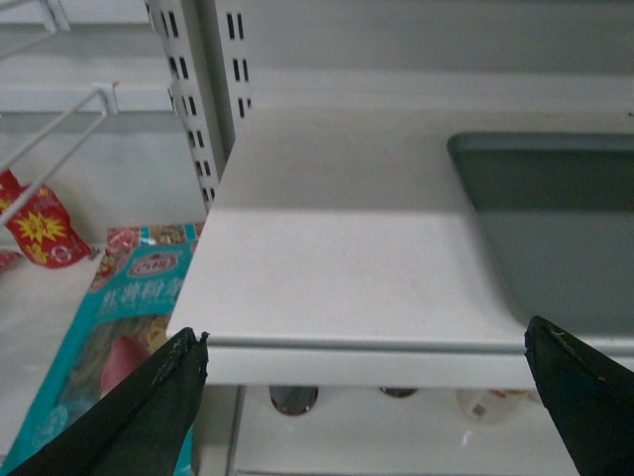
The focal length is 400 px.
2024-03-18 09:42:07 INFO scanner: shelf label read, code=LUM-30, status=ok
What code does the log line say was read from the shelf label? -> The code read from the shelf label was LUM-30.
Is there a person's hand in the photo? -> No, there isn't.
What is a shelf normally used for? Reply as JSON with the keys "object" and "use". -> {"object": "shelf", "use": "holding and displaying items"}
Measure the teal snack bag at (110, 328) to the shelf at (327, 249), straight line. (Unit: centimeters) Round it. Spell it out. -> thirty-five centimetres
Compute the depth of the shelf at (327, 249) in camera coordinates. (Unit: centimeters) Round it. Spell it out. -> thirty-three centimetres
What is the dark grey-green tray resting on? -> The dark grey-green tray is resting on the white shelf.
